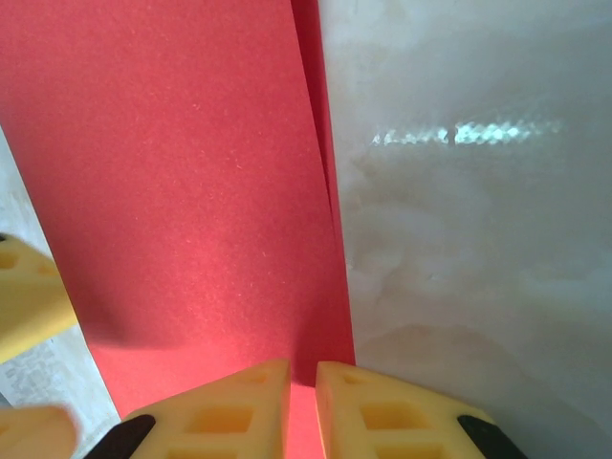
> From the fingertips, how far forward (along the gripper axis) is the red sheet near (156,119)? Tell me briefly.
Estimated 1.9 cm.
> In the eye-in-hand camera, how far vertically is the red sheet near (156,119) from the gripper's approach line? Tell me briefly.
Just 5.9 cm up.
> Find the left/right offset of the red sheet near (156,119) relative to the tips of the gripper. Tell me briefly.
3.4 cm left, more or less.
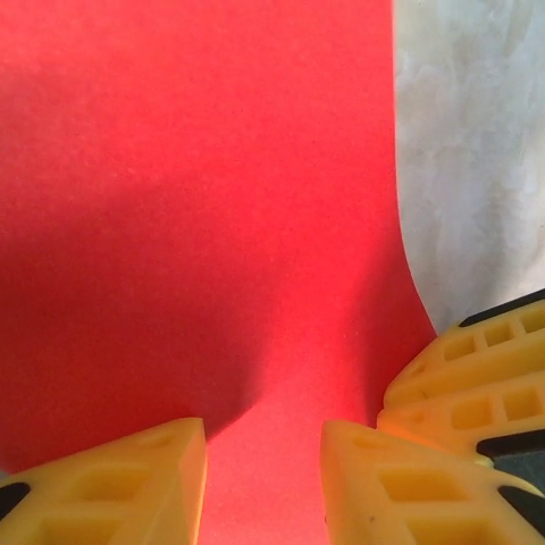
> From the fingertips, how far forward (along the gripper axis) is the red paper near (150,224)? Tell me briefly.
Estimated 0.8 cm.
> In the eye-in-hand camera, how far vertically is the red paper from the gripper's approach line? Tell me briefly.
Just 4.5 cm up.
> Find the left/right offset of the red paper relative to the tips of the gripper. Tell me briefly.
2.0 cm left, more or less.
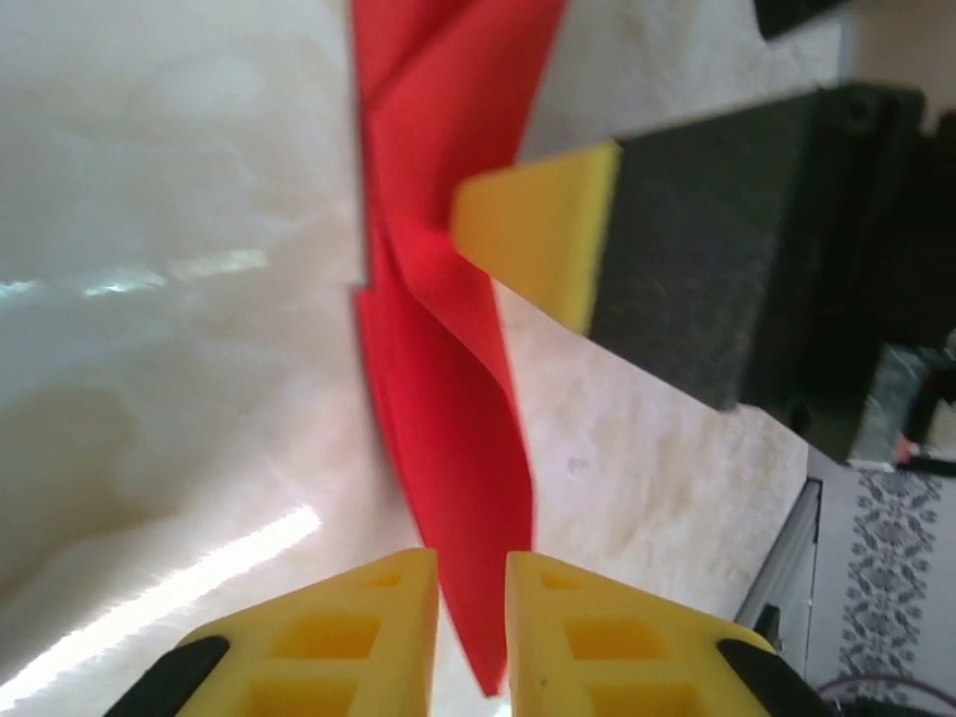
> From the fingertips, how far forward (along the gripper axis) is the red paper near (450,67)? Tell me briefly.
Estimated 7.7 cm.
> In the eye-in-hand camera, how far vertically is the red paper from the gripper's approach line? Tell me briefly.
Just 7.4 cm up.
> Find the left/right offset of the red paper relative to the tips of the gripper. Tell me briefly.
0.5 cm left, more or less.
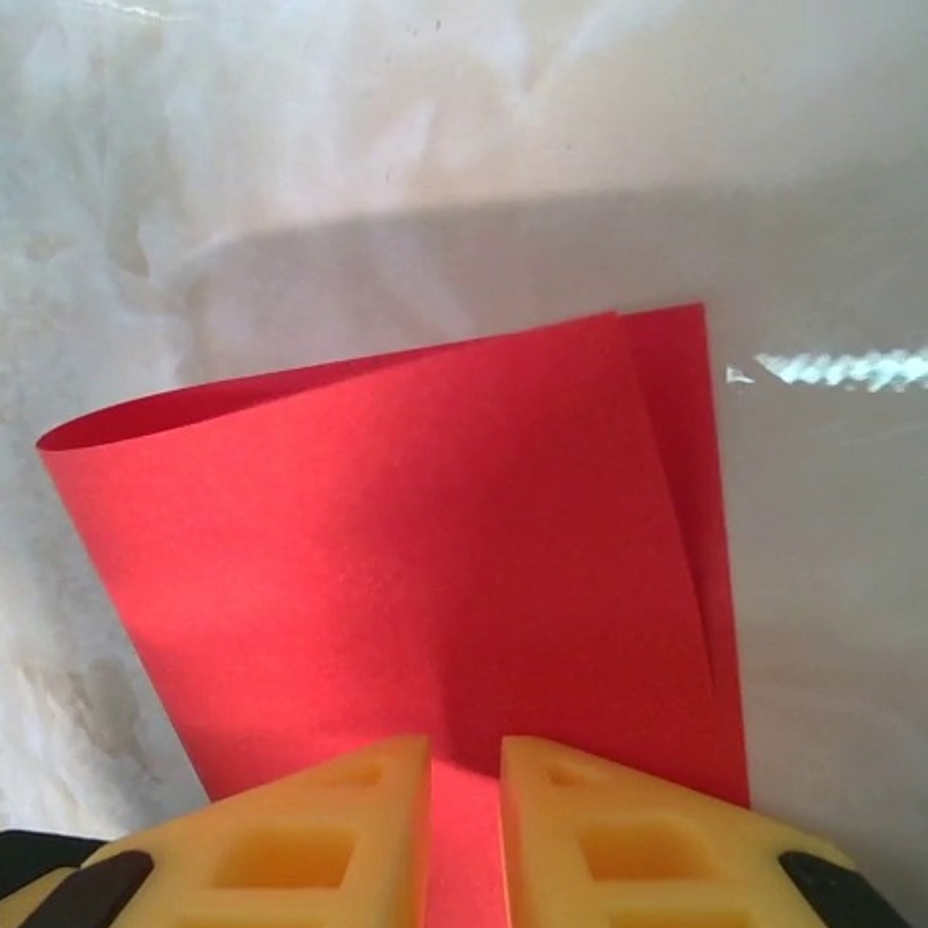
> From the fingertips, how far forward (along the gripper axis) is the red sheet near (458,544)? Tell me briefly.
Estimated 0.6 cm.
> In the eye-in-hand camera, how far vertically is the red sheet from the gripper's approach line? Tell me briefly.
Just 2.8 cm up.
